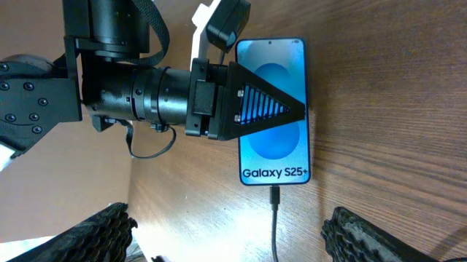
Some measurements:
* **fingertip-to-phone lateral offset (centimeters; positive means right):** 3.9
* **camera-to-phone distance (centimeters):** 22.7
